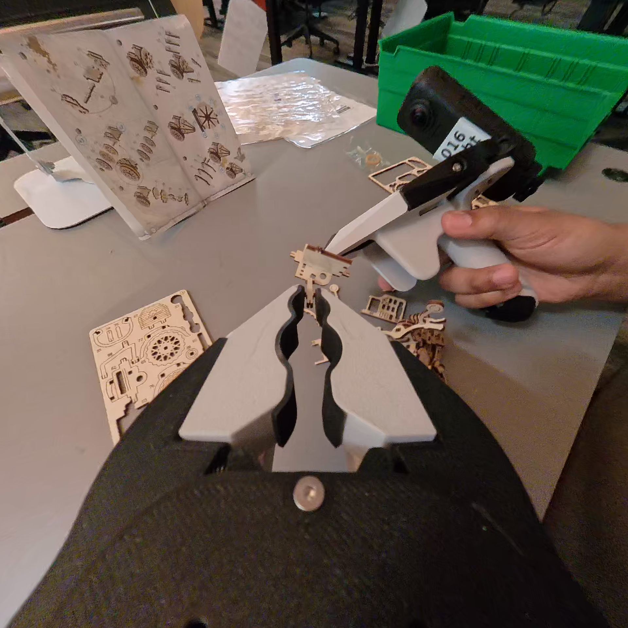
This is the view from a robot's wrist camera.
**If I'm looking through this camera, how far away is pixel column 492, row 69?**
0.305 meters

**What's the depth to pixel column 446, row 48?**
0.472 meters

**The flat wooden plate seen at column 321, row 267 — depth?**
0.164 meters

**Depth of the small wooden peg seen at column 309, row 295 from the viewer?**
0.127 meters

**depth of pixel column 626, row 235**
0.173 meters

**Is pixel column 617, row 202 less than 0.24 meters away from where the picture was taken? (yes/no)**
No

**Could you tell me how far apart the flat wooden plate seen at column 321, row 267 and the small wooden peg seen at column 309, row 295 really are?**
0.043 meters

**Camera-to-pixel column 569, row 115 range?**
0.290 meters

